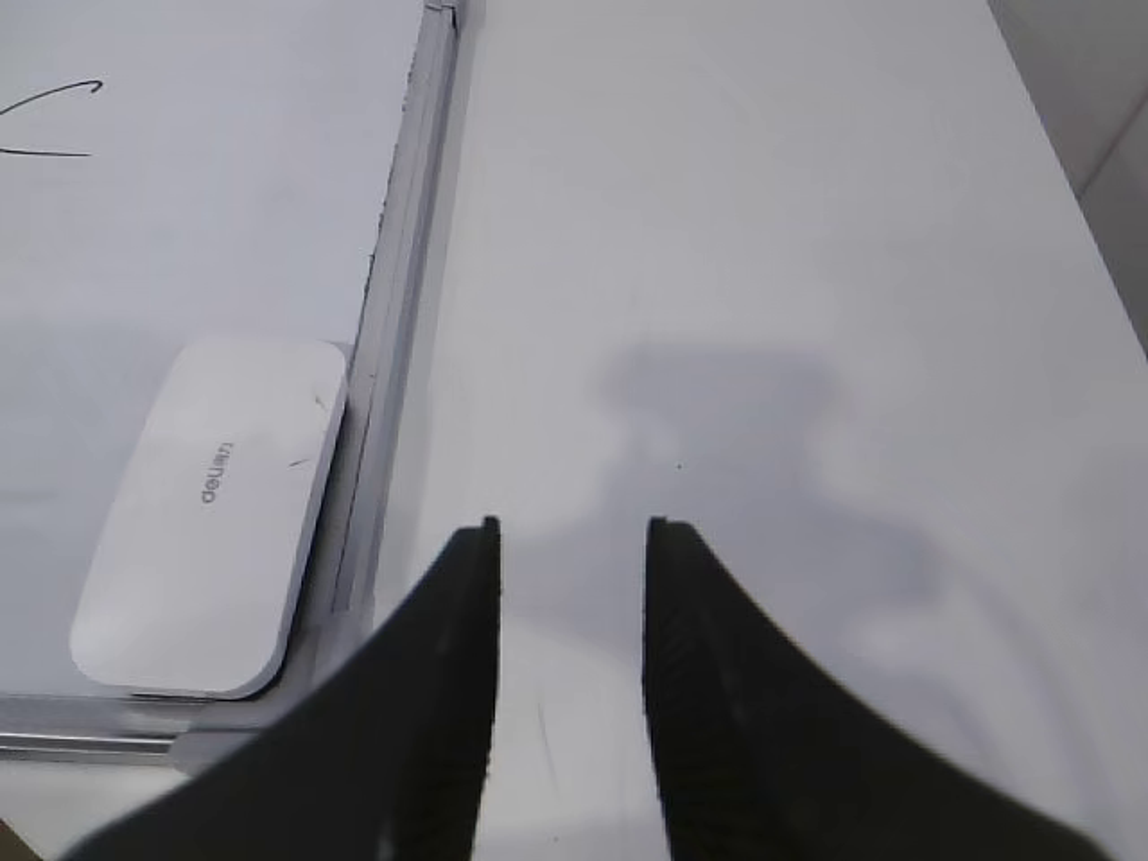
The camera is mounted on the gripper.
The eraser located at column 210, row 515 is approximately 0.06 m in width.
